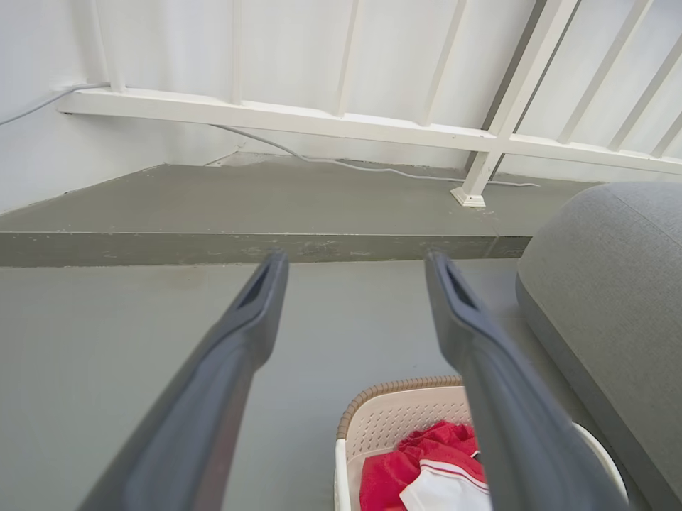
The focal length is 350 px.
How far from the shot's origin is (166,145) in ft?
2.432

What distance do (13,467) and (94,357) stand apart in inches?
5.86

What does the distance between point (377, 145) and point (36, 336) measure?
83.3 cm

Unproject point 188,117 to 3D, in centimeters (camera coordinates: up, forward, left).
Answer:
(24.0, 59.1, 26.4)

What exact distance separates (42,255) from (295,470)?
0.533m

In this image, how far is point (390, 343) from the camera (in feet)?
1.979

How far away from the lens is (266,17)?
721 millimetres

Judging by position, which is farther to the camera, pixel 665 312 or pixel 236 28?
pixel 236 28

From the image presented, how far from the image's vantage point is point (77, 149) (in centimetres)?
59.4

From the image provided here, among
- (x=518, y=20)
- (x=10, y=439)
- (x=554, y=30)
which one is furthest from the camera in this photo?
(x=518, y=20)

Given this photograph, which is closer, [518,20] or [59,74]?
[59,74]

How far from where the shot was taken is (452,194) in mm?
901

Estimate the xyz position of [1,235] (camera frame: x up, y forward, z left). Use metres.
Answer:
(0.031, 0.526, 0.534)

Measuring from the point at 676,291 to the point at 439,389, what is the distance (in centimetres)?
31.3

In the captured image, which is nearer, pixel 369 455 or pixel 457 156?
pixel 369 455

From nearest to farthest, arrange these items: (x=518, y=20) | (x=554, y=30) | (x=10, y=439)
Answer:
(x=10, y=439) < (x=554, y=30) < (x=518, y=20)

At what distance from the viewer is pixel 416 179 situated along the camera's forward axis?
929 millimetres

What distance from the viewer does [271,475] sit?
0.424 metres

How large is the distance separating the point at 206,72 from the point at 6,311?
1.867 feet

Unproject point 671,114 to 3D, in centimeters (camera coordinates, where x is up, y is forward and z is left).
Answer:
(39.0, 89.7, -91.5)

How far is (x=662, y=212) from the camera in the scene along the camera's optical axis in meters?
0.454

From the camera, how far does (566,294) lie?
533 millimetres

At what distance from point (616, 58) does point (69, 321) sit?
1.152 metres
